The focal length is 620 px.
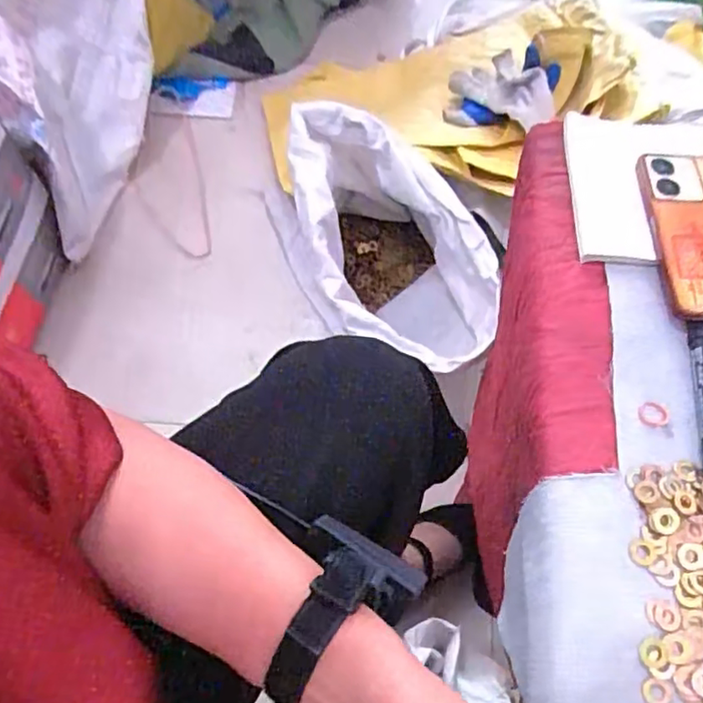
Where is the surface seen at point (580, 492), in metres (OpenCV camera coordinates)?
(0.147, 0.091, 0.367)

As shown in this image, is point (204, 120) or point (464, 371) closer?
point (464, 371)

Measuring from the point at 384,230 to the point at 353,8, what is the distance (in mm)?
411

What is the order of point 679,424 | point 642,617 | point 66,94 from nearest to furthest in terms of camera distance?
point 642,617, point 679,424, point 66,94

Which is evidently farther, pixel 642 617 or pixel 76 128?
pixel 76 128

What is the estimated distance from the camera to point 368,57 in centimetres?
117.1

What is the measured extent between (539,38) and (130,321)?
2.256 feet

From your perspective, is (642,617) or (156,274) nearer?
(642,617)

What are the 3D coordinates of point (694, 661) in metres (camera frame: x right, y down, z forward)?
(0.196, 0.178, 0.305)

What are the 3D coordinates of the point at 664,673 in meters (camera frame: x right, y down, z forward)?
(0.179, 0.184, 0.306)

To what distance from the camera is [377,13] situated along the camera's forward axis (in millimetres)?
1134

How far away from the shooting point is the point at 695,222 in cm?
45.1

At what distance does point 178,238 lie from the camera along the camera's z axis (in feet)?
3.321

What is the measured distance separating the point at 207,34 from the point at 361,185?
440mm

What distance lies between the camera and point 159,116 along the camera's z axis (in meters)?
1.081

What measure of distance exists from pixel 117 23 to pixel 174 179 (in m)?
0.197

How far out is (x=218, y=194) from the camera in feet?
3.415

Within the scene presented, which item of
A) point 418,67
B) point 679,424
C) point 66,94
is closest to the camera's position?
point 679,424

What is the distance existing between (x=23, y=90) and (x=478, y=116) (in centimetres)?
55.7

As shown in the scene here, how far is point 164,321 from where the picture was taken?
968mm

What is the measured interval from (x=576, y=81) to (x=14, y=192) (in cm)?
75.1

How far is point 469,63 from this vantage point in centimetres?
101.1

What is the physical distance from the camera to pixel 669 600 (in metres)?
0.327
